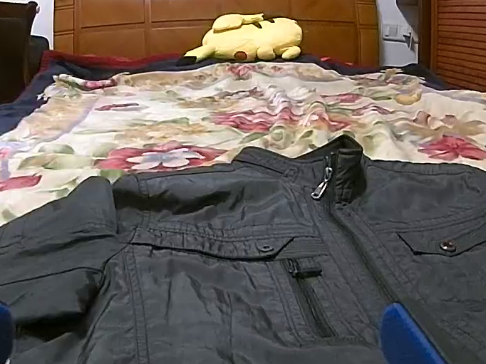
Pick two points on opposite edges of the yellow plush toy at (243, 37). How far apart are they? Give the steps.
Real size ~ 40.6 cm
Edge pixels: (202, 37), (303, 37)
Size in the image = 303 - 202 = 101 px
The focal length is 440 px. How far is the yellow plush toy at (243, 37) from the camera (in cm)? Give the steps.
Depth = focal length * real size / size in the image = 440 * 40.6 / 101 = 176.9 cm
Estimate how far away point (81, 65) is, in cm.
156.9
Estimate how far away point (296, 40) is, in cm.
164.0
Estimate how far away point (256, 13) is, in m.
1.81
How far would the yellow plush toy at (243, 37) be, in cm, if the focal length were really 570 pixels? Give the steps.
Depth = focal length * real size / size in the image = 570 * 40.6 / 101 = 229.1 cm
